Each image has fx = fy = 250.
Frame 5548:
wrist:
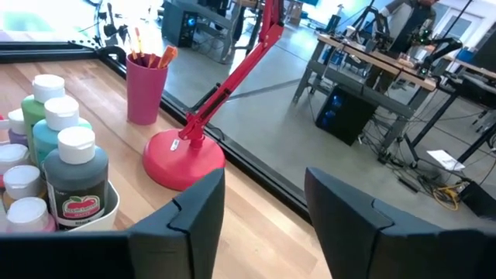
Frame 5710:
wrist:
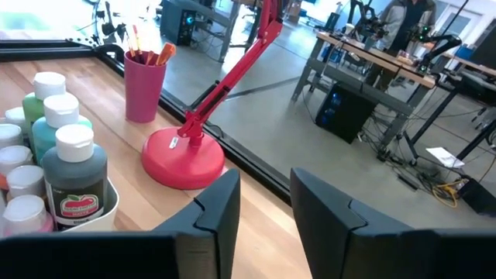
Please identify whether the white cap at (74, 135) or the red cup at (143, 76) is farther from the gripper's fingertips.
the red cup

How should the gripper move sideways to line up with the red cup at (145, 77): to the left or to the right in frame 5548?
left

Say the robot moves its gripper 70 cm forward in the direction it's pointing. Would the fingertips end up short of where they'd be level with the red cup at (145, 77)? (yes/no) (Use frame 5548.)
no

